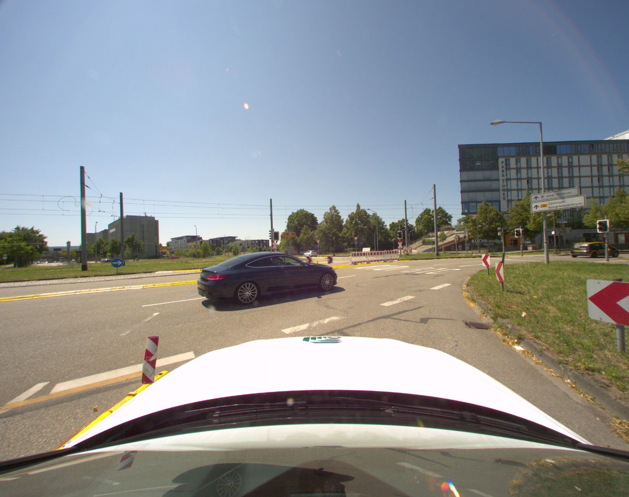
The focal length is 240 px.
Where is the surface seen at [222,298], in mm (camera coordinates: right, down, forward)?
(-2458, 1289, 6031)

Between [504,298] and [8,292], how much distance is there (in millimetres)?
17418

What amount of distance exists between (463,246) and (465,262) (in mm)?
52342

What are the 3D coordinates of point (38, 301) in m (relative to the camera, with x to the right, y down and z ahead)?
(-8.97, 1.72, 7.52)

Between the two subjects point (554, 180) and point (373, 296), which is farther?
point (554, 180)

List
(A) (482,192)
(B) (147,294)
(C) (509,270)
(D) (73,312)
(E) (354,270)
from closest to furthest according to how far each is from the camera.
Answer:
(D) (73,312) < (B) (147,294) < (C) (509,270) < (E) (354,270) < (A) (482,192)

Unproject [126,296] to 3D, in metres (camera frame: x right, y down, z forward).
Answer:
(-6.40, 1.63, 7.82)

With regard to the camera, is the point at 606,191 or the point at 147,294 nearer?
the point at 147,294

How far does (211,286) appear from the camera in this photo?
5911 millimetres

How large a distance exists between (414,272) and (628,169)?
18.9 meters

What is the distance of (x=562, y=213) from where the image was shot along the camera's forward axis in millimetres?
47134

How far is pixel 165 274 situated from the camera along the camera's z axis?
14164mm

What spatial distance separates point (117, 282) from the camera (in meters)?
11.9

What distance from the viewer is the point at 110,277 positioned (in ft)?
45.4

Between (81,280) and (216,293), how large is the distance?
11767 mm

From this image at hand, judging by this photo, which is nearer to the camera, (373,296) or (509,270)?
(373,296)

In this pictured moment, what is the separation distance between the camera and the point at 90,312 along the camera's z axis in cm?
597

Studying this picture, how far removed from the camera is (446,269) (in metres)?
14.1

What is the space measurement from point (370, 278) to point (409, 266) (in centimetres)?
766

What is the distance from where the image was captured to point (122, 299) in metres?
7.54

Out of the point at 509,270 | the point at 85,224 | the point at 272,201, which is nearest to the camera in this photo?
the point at 509,270

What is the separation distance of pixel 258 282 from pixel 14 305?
7.50 meters

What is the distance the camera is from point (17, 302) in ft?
24.5
